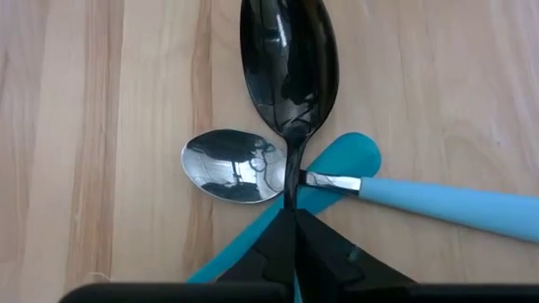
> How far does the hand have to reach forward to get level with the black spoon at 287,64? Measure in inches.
1.0 inches
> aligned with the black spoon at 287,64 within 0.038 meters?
Nope
